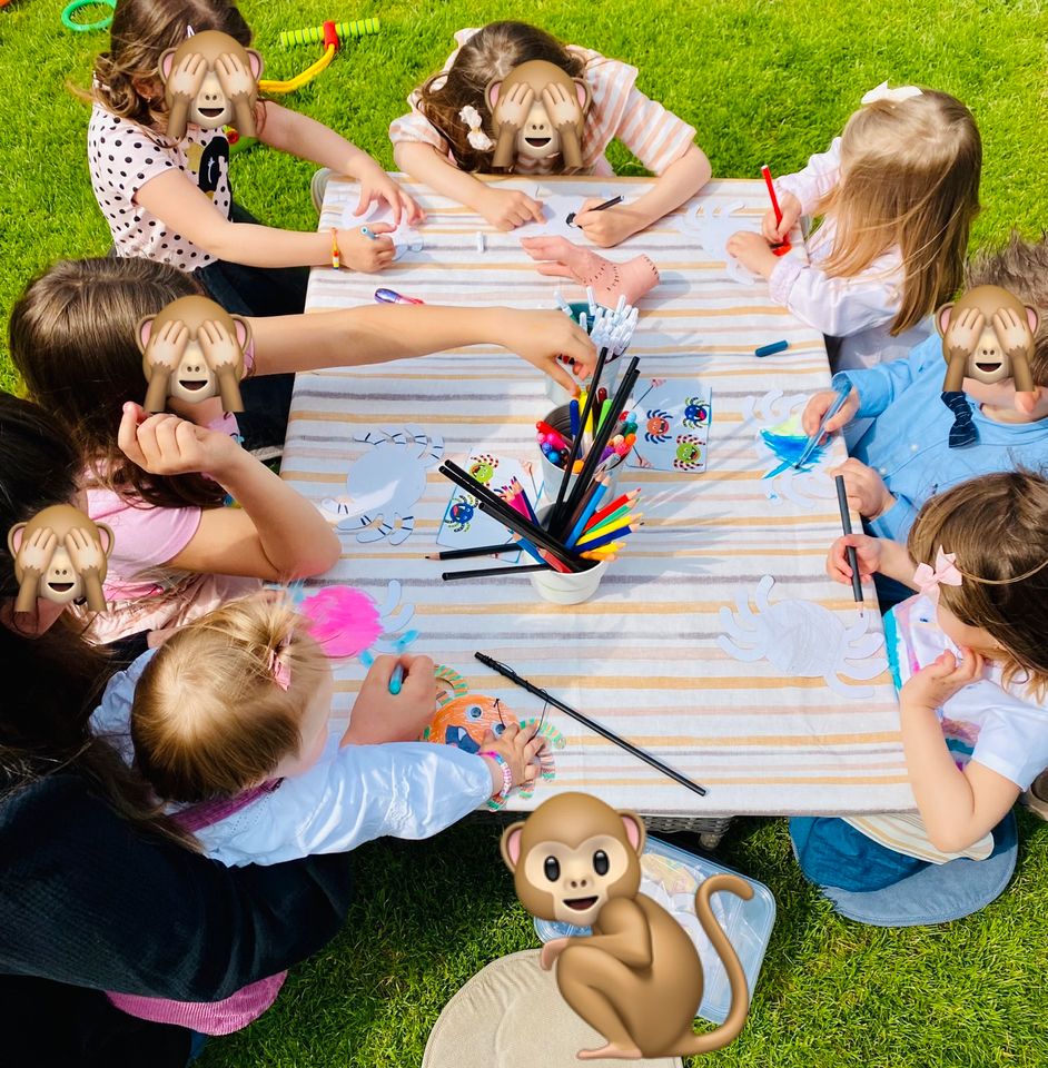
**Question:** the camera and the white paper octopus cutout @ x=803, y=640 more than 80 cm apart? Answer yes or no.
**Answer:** Yes.

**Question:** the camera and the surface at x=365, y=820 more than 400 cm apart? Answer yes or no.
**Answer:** No.

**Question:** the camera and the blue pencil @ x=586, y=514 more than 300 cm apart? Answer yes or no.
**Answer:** No.

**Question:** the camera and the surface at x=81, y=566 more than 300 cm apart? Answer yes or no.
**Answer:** No.

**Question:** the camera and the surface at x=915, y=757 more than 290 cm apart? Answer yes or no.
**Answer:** No.

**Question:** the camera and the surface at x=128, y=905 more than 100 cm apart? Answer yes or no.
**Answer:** Yes.

